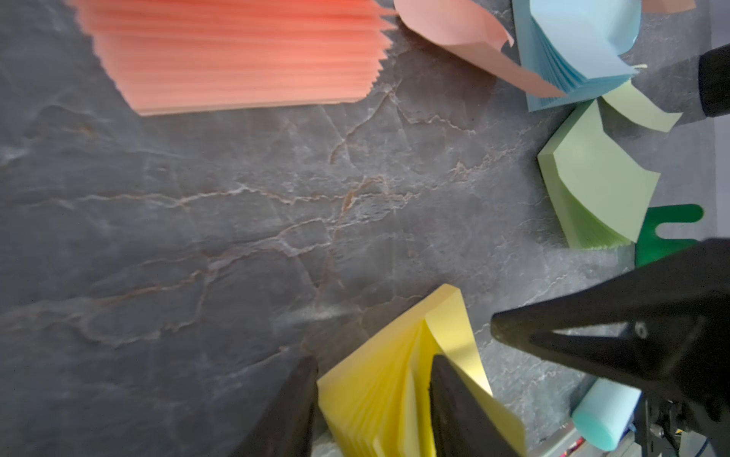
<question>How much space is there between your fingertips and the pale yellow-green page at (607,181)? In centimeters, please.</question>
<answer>20.4cm</answer>
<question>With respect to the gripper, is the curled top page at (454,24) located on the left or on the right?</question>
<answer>right</answer>
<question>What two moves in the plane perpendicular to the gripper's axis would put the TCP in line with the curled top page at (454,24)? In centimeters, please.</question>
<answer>4.4cm right, then 11.4cm up</answer>
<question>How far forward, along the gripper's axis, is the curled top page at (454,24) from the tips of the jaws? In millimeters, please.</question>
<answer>96mm</answer>
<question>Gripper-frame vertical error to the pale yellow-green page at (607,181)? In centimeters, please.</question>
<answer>3.2cm up</answer>
